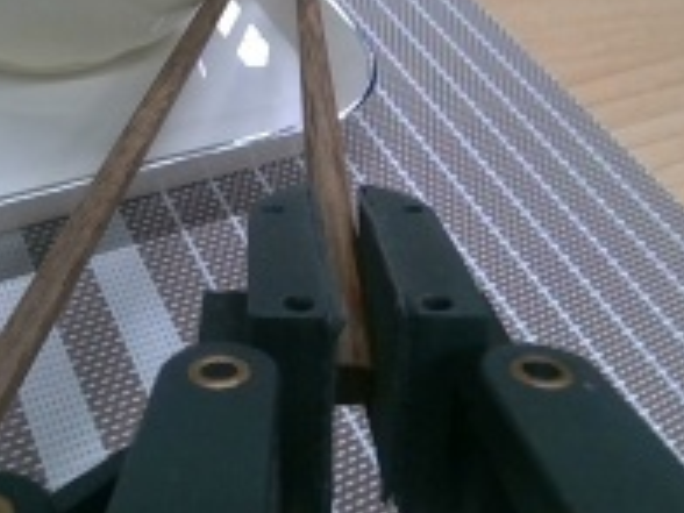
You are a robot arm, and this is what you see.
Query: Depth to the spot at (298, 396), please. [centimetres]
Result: ~7.9 centimetres
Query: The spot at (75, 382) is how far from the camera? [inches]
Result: ~5.7 inches
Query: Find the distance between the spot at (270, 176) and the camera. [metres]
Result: ~0.193 metres
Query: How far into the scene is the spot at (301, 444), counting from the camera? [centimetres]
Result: ~8.0 centimetres
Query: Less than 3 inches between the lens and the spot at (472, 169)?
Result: no
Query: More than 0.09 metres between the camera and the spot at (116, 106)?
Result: yes
